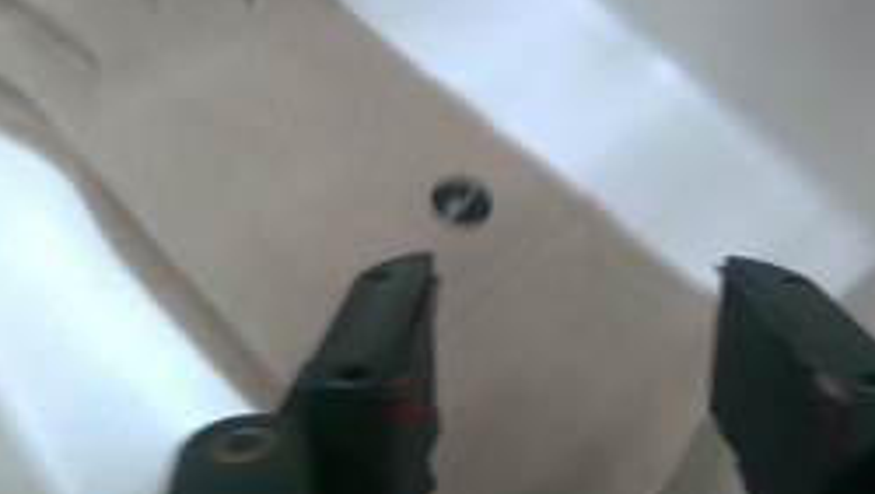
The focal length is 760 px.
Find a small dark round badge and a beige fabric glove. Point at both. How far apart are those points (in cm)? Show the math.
Small dark round badge: pixel (460, 197), depth ≈ 18.7 cm
Beige fabric glove: pixel (278, 155), depth ≈ 18.2 cm
Difference in the image plane ≈ 4.4 cm
Depth difference = 18.7 − 18.2 = 0.5 cm
Total distance = √(difference in the image plane² + depth difference²) = √(4.4² + 0.5²) = 4.4 cm
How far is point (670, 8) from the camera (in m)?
0.21
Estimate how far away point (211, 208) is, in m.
0.18
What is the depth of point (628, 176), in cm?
21.0
